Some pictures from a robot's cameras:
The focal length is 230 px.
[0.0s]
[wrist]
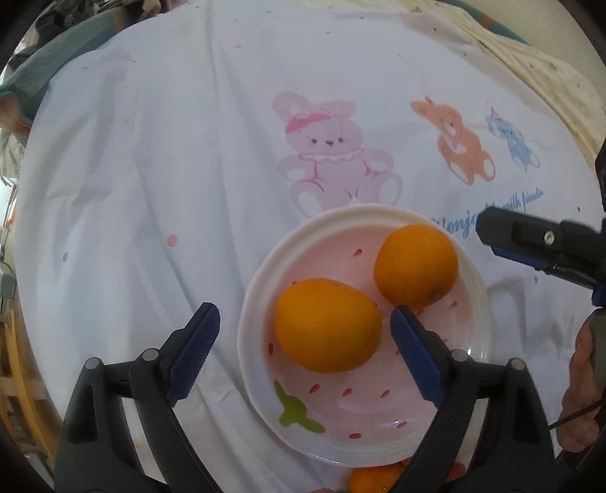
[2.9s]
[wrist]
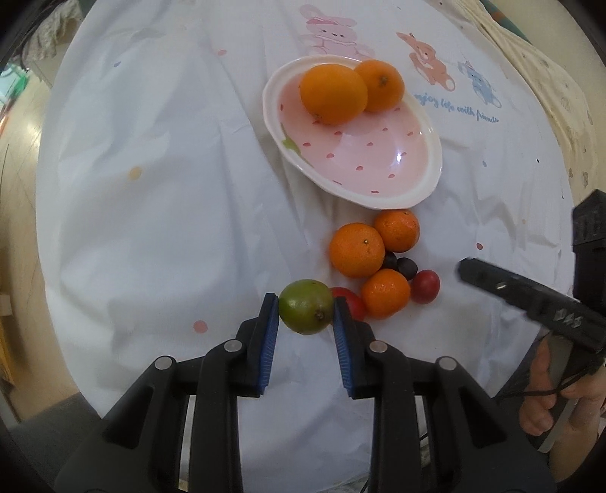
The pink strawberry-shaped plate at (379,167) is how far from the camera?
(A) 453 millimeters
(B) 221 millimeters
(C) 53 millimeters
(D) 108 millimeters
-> (B)
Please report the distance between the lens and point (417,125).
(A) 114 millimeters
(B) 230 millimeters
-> (B)
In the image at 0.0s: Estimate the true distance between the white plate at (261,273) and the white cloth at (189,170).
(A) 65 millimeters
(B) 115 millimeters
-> (B)
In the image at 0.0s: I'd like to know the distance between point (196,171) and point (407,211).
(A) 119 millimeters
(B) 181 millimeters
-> (B)
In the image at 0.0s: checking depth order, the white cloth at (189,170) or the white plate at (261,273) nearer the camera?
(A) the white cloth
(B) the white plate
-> (B)
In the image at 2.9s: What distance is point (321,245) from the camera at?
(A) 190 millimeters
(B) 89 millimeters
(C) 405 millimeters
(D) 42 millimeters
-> (A)
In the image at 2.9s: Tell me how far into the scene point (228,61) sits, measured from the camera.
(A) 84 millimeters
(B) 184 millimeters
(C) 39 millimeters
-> (B)
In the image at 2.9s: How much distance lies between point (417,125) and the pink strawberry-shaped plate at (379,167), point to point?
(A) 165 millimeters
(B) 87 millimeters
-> (B)
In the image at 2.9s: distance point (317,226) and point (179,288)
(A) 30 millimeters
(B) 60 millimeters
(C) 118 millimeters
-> (C)
